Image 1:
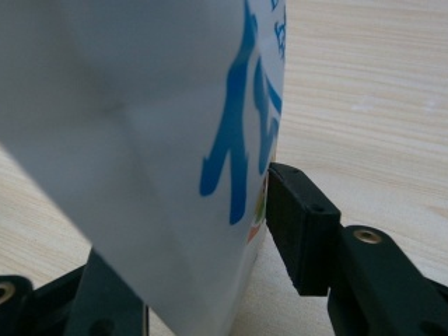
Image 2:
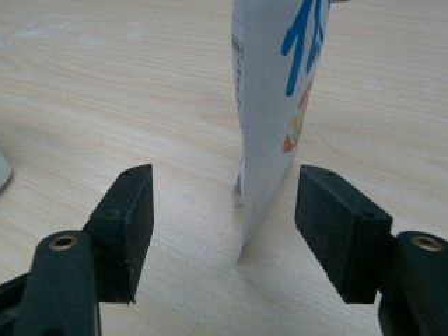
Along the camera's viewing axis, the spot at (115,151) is 215 millimetres out.
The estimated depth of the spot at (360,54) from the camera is 295 millimetres.
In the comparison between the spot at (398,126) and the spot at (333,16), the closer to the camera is the spot at (398,126).
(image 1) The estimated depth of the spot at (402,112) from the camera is 215 millimetres.
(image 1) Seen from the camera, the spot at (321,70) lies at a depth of 247 millimetres.
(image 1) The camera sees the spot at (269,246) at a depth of 158 millimetres.
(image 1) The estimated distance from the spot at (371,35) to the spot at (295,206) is 256 millimetres.
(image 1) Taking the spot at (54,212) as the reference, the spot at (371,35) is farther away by 98 millimetres.
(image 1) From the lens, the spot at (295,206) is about 79 millimetres away.
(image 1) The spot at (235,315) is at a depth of 139 millimetres.
